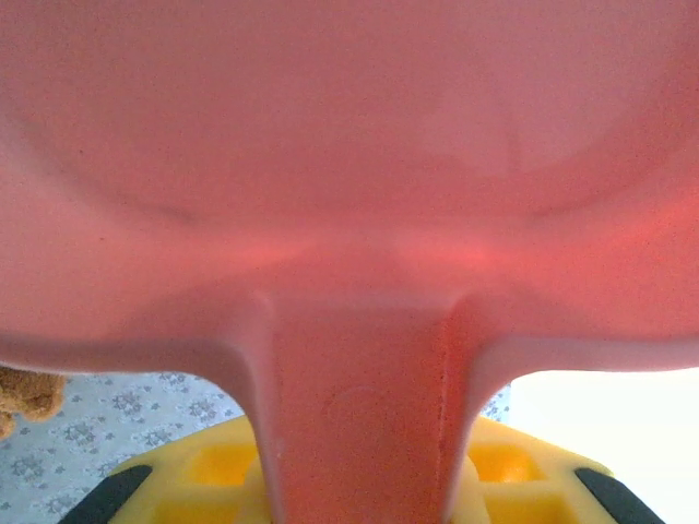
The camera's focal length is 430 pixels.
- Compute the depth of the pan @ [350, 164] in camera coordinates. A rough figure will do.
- 0.07 m
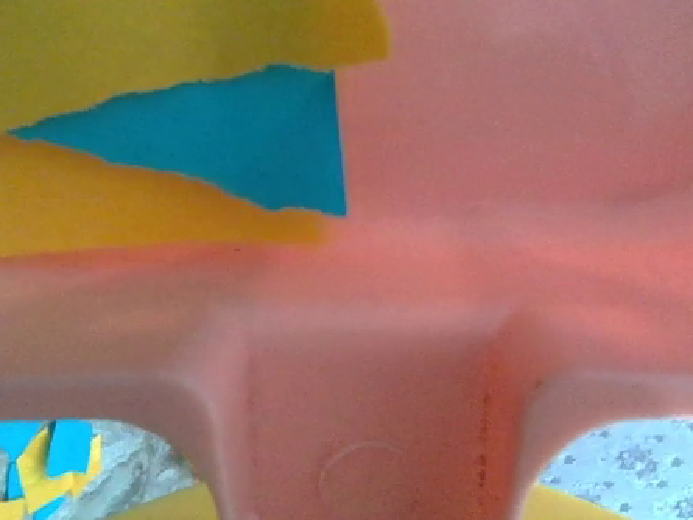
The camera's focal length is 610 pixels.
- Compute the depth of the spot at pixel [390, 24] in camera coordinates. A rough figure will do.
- 0.07 m
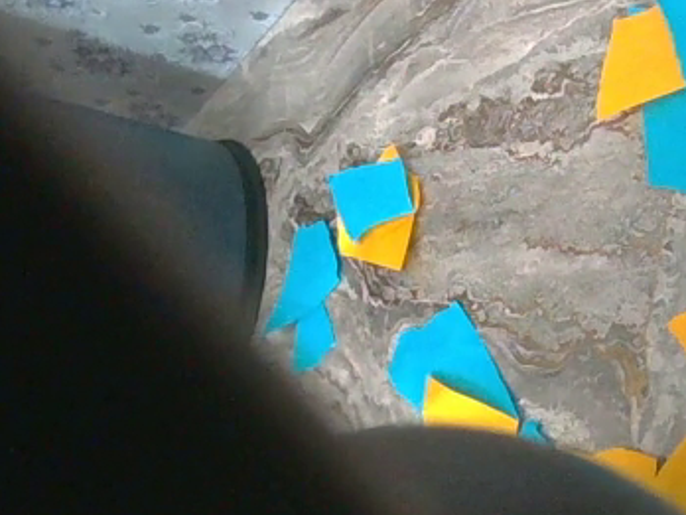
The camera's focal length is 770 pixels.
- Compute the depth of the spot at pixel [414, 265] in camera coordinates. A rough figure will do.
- 0.41 m
